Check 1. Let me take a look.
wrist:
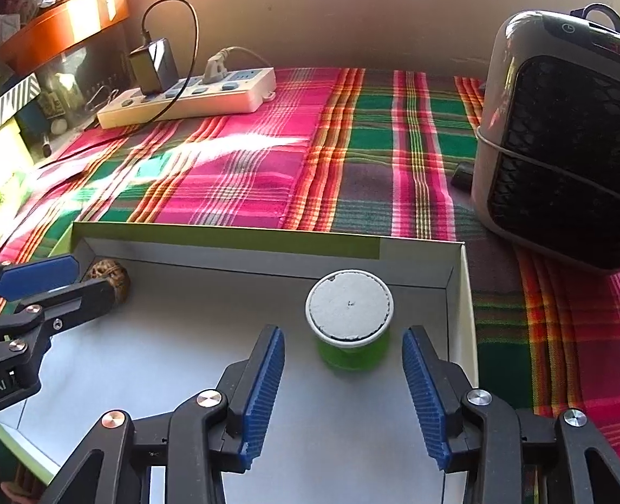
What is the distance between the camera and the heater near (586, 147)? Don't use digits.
Ten centimetres

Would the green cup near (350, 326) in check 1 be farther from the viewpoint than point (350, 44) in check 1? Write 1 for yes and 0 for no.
0

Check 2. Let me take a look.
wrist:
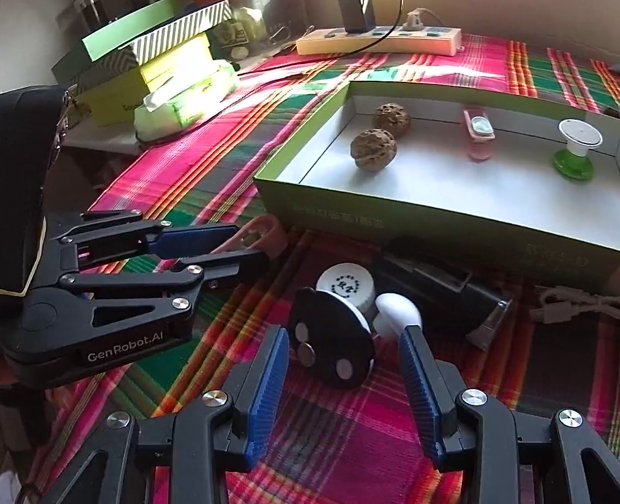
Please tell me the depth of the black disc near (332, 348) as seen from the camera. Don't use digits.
Thirteen centimetres

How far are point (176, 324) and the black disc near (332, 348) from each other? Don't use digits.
Six centimetres

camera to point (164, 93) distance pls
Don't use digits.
Thirty-five centimetres

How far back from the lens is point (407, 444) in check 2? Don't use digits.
Eleven centimetres

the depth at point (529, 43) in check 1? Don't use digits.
Ten centimetres

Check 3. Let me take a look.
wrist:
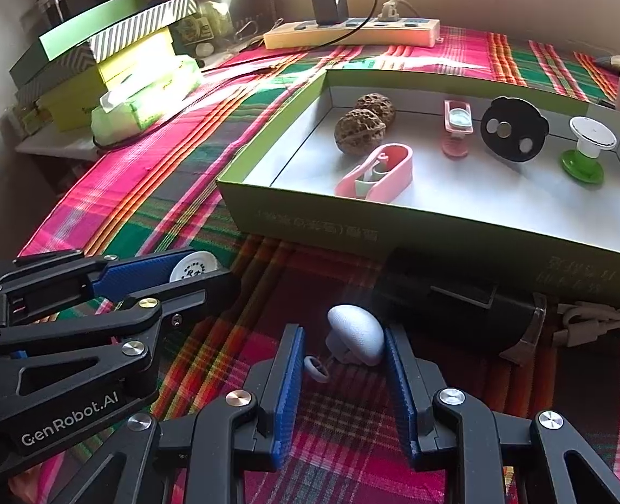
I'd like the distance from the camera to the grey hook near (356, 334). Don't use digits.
Eleven centimetres

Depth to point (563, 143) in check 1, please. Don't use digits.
Eleven centimetres

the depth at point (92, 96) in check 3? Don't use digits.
Thirty-eight centimetres

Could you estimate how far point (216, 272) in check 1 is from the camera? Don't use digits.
Eighteen centimetres

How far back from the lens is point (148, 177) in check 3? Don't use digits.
Twenty-five centimetres

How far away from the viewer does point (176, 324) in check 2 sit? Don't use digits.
Twelve centimetres

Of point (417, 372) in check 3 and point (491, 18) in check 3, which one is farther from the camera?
Point (491, 18) in check 3

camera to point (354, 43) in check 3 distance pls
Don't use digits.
Thirty-eight centimetres

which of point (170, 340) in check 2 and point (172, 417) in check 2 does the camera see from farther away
Point (170, 340) in check 2

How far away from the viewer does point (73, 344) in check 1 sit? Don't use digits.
Sixteen centimetres

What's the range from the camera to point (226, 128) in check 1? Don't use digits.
Thirty centimetres

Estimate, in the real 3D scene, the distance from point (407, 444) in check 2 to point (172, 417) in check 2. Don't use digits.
Nine centimetres

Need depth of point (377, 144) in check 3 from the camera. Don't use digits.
Nineteen centimetres

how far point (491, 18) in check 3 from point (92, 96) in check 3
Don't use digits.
Sixty-five centimetres

